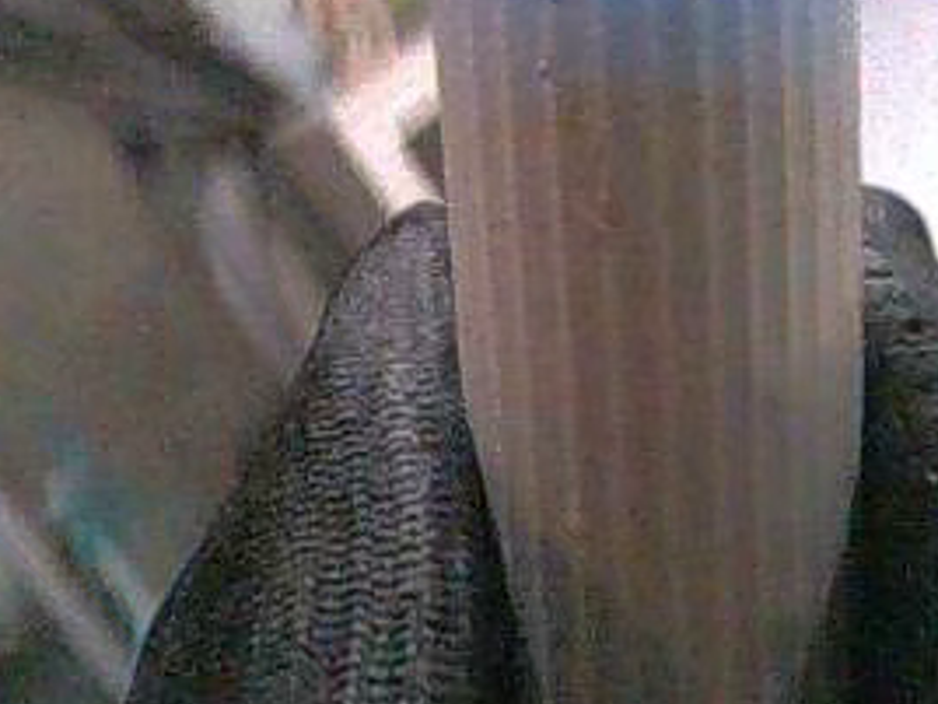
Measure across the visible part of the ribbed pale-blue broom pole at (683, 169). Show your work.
True size ~ 1.9 cm
Endpoints: (450, 174), (856, 167)
Size in pixels = sqrt((856 - 450)**2 + (174 - 167)**2) = 406 px
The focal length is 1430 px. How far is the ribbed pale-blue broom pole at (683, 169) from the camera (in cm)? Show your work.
Distance from the camera = focal length * true size / size in pixels = 1430 * 1.9 / 406 = 6.7 cm
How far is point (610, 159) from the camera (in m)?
0.062
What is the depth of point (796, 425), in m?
0.065
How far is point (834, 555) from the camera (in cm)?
6.8
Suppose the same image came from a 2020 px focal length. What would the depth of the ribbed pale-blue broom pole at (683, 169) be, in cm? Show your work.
Distance from the camera = focal length * true size / size in pixels = 2020 * 1.9 / 406 = 9.5 cm
